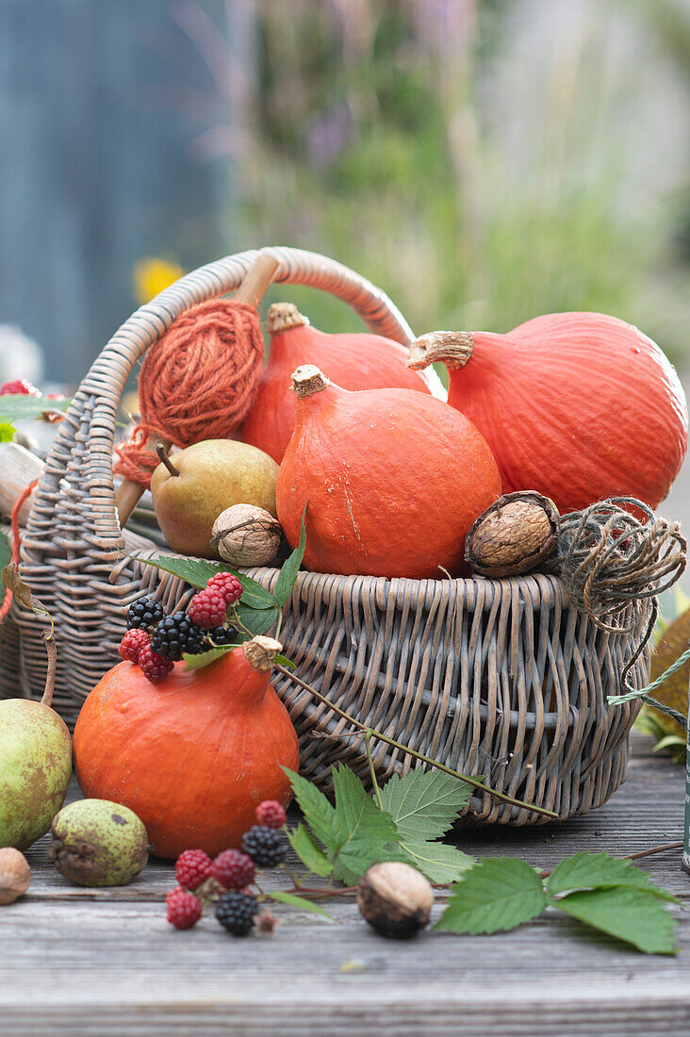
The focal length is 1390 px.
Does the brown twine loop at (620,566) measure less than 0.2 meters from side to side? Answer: Yes.
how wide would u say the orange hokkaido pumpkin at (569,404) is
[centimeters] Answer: Approximately 11 centimeters.
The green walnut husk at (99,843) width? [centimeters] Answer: 5 centimeters or so.
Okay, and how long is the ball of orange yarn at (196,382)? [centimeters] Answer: Probably 13 centimeters.
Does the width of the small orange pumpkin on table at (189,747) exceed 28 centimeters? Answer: No.
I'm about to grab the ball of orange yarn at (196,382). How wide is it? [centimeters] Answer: Best guess: 7 centimeters.
